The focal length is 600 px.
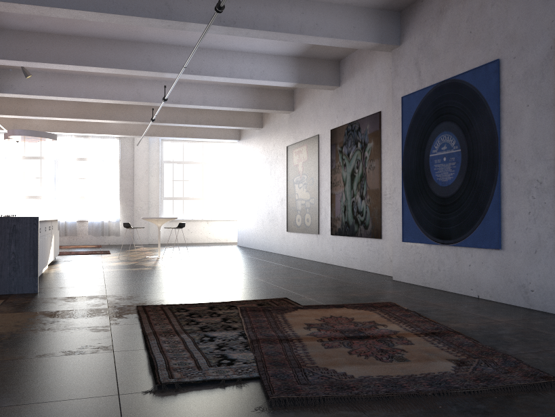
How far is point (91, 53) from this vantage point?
10291 millimetres

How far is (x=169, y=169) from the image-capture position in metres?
22.2

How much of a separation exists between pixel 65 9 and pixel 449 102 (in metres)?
4.84

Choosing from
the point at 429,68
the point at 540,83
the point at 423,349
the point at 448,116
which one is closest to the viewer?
the point at 423,349

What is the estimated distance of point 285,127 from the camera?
49.2ft

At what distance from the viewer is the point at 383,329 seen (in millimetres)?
4838

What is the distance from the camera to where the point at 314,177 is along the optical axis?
12.9 meters

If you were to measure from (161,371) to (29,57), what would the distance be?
7.96m

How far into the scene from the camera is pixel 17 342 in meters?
4.77

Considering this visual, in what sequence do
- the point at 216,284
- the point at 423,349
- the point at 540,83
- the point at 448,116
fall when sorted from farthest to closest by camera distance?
1. the point at 216,284
2. the point at 448,116
3. the point at 540,83
4. the point at 423,349

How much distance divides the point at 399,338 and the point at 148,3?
5470 millimetres

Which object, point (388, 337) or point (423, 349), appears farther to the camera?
point (388, 337)

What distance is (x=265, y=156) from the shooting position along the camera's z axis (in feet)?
55.0

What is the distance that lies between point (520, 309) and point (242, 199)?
14033 mm

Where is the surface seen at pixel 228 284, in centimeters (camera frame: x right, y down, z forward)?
(-69, 107, 856)

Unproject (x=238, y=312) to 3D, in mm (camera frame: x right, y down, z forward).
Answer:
(-370, 1007, 5883)

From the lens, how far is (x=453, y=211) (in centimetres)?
735

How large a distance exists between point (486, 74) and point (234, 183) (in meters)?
16.7

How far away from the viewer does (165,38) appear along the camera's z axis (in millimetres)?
10325

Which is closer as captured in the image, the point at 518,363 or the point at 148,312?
the point at 518,363

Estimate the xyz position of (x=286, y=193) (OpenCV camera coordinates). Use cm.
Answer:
(22, -37, 1492)

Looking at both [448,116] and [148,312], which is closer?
[148,312]

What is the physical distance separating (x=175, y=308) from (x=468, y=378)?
3.61 metres
